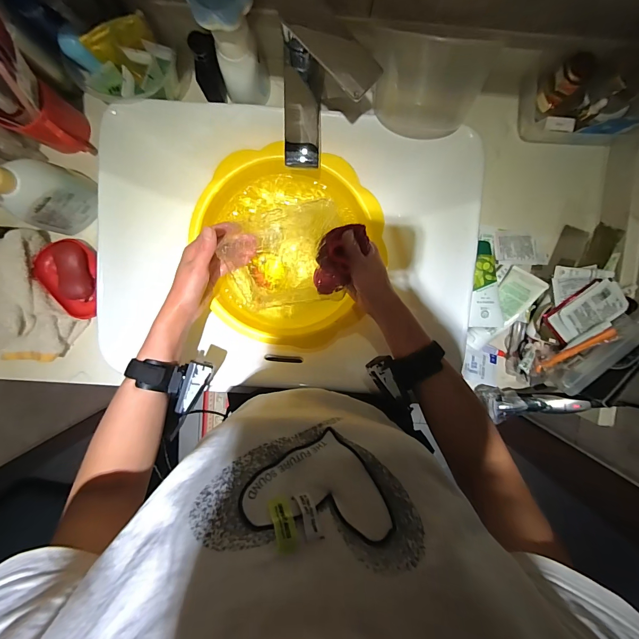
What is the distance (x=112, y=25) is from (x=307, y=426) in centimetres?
54.0

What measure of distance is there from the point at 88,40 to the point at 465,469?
0.69 meters

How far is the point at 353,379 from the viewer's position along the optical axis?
59.0 centimetres

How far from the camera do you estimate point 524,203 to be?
54.7cm

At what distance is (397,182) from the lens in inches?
21.01

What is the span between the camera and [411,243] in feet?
1.78

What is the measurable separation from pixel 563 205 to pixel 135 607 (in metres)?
0.71

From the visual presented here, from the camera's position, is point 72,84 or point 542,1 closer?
point 542,1

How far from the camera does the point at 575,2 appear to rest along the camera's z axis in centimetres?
43.0

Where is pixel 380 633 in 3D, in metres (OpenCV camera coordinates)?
(0.034, 0.174, 0.183)

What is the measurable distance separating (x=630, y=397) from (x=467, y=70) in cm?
52.1

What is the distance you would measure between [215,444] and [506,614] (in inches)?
9.02

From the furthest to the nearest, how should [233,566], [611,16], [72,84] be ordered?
[72,84] → [611,16] → [233,566]

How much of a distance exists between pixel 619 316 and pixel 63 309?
82.9cm

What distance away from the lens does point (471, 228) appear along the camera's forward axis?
0.48 meters

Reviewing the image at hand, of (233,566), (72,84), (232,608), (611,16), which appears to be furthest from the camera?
(72,84)

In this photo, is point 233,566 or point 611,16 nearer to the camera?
point 233,566

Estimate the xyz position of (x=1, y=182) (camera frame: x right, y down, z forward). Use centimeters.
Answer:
(-38.1, -16.5, 39.7)

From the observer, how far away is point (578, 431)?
58.2 cm

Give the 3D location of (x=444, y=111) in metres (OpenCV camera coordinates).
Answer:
(0.169, -0.281, 0.446)

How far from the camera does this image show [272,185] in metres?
0.54

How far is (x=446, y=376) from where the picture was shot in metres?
0.41

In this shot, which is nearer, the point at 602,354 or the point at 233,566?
the point at 233,566
